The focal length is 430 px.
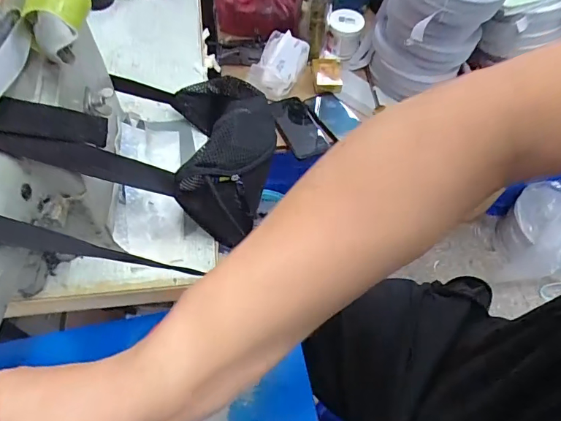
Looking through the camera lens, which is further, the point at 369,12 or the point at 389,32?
the point at 369,12

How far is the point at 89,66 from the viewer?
1.381 feet

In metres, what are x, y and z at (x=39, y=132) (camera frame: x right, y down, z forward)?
(-0.181, -0.058, 0.324)

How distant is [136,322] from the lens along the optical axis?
0.48m

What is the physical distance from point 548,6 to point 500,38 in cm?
9.2

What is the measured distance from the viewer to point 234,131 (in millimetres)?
471

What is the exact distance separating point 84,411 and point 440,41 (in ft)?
2.69

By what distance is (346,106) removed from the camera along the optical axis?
931 millimetres

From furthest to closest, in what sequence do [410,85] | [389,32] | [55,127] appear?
[410,85] → [389,32] → [55,127]

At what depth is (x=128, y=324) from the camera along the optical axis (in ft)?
1.58

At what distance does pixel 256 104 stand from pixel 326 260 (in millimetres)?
310

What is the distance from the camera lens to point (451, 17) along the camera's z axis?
75.9 cm

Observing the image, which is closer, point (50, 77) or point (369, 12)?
point (50, 77)

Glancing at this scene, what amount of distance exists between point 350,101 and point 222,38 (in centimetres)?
33.4

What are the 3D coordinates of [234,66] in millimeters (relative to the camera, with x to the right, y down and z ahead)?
(-98, -308, 930)

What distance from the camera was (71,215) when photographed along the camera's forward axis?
39.3 centimetres

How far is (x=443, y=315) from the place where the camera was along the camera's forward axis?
0.51 m

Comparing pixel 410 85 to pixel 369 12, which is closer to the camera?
pixel 410 85

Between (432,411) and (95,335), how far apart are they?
1.168ft

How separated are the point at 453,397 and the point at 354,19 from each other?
0.84 meters

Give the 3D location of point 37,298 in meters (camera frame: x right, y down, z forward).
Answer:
(-0.238, 0.086, 0.426)

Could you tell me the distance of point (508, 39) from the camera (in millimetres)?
886

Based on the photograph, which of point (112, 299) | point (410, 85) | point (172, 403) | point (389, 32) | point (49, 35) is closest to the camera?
point (172, 403)
